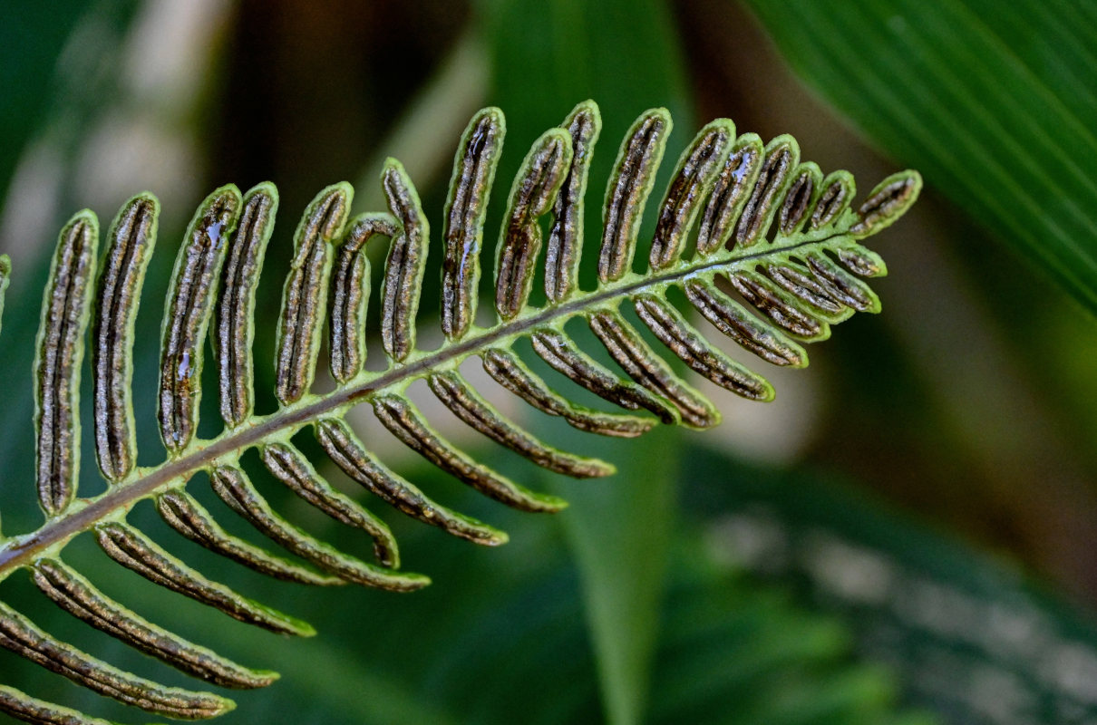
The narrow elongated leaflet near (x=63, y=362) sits 11 cm from the camera.
